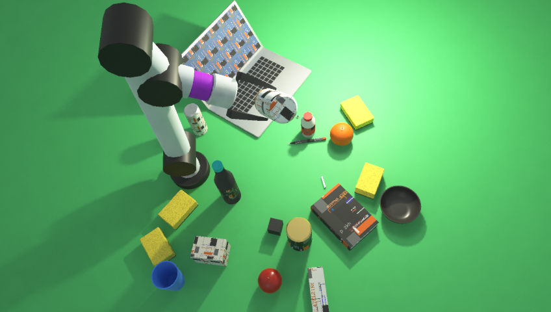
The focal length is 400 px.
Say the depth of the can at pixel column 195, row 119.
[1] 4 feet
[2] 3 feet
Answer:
1
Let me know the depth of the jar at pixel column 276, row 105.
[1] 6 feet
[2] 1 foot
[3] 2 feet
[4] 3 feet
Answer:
4
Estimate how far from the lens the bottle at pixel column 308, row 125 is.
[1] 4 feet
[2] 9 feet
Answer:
1
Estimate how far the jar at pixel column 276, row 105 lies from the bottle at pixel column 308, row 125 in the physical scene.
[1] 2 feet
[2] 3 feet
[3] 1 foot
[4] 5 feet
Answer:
3
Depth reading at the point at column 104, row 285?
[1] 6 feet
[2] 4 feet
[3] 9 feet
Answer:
2
